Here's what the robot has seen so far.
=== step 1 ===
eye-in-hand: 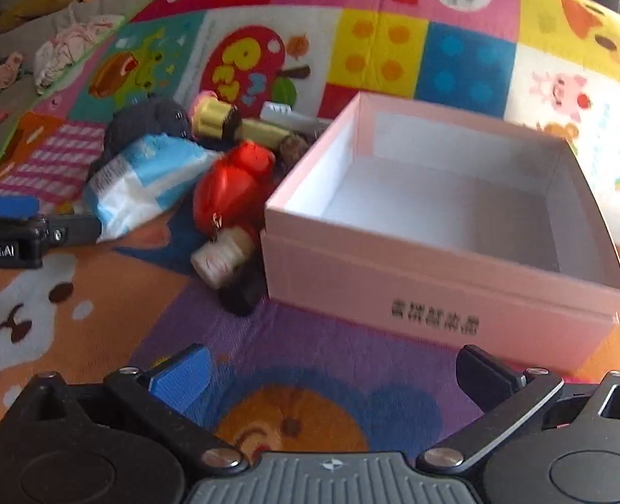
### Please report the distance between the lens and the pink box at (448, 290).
6.8 inches.

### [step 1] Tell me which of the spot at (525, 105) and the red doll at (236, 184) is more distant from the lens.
The spot at (525, 105).

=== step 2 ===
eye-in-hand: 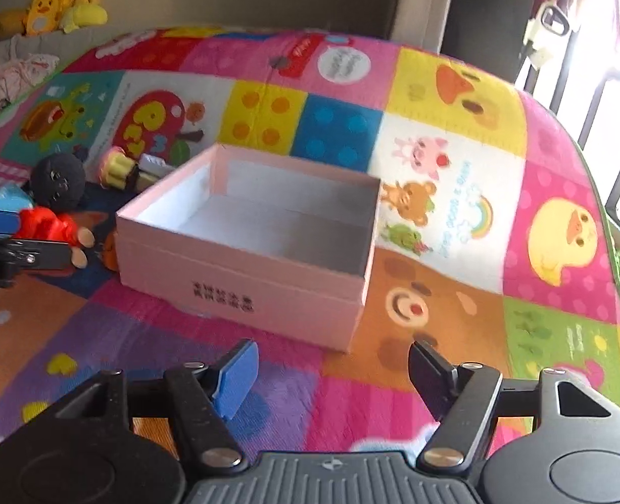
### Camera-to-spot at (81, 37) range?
39.7 inches.

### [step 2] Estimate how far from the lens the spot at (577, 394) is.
2.7 inches.

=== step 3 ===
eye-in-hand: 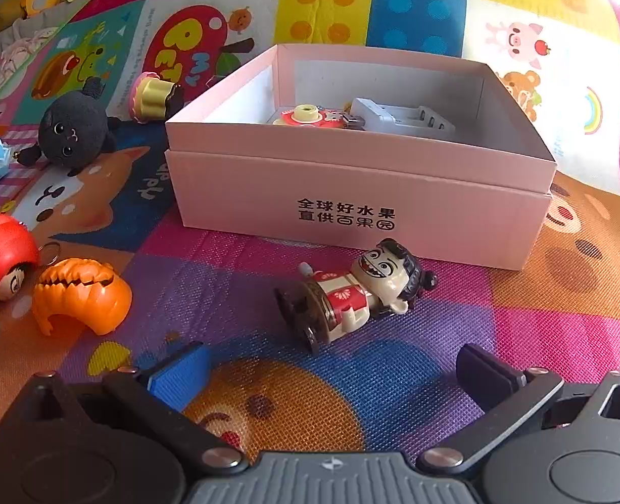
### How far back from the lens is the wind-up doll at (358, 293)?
5.9 inches.

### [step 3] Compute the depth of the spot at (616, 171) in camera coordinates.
11.8 inches.

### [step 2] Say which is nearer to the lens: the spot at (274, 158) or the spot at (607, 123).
The spot at (274, 158).

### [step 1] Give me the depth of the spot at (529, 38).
12.4 inches.

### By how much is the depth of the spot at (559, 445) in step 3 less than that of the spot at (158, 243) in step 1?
8.8 inches.

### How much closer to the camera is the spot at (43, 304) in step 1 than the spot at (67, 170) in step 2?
4.6 inches.

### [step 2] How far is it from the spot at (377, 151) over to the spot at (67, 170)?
14.5 inches.

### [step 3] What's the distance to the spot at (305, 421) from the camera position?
5.2 inches.

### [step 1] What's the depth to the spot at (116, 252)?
10.5 inches.

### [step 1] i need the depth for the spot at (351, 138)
13.0 inches.

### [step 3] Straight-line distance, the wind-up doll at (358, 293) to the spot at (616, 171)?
14.2 inches.

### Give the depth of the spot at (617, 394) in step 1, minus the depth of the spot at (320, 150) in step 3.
-4.0 inches.

